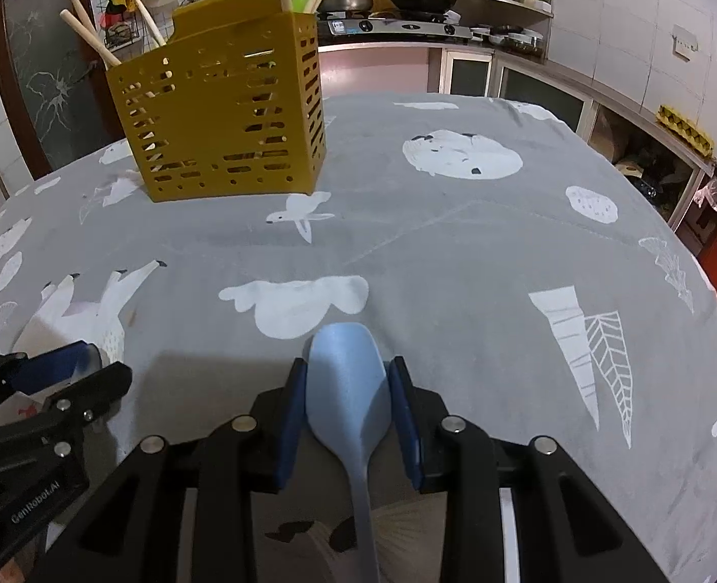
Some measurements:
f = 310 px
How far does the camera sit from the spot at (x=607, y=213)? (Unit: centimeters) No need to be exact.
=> about 20 cm
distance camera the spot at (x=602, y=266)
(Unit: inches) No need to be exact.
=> about 6 in
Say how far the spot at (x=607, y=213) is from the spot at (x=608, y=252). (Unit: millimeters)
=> about 61 mm
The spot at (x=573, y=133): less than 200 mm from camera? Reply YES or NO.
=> NO
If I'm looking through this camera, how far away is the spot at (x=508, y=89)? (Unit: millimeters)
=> about 1101 mm
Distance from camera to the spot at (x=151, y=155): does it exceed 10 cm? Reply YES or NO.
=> YES
